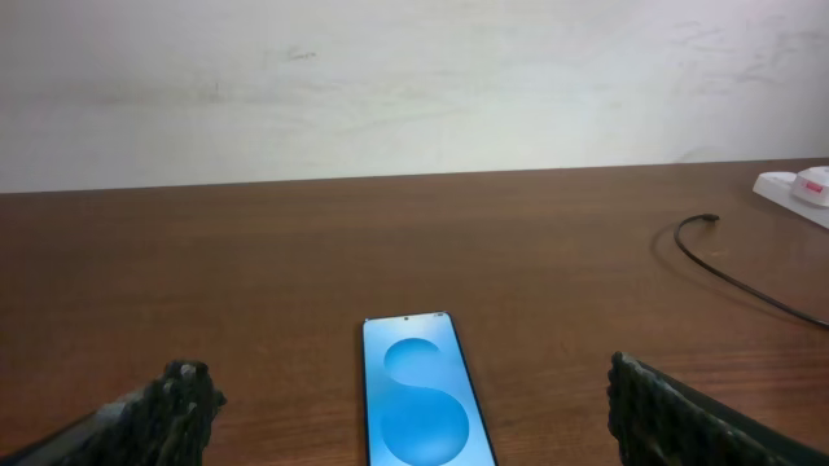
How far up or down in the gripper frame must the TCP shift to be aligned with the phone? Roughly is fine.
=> 156 millimeters down.
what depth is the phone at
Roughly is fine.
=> About 272 millimeters.
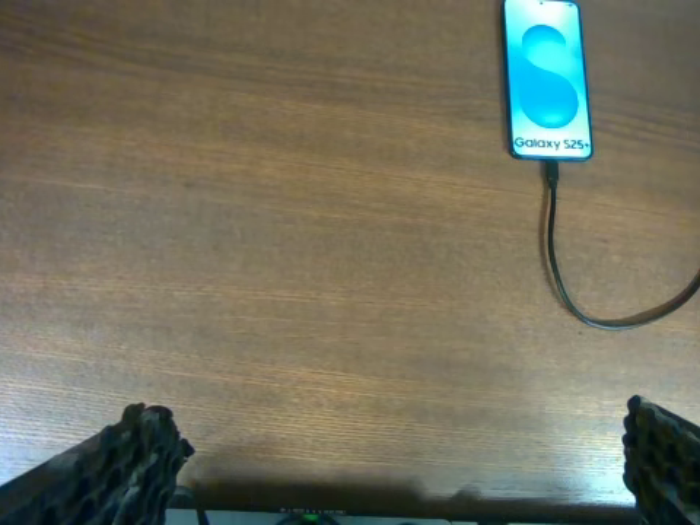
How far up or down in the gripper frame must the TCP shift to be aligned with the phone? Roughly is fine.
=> 64 millimeters up.
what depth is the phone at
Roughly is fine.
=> About 432 millimeters.
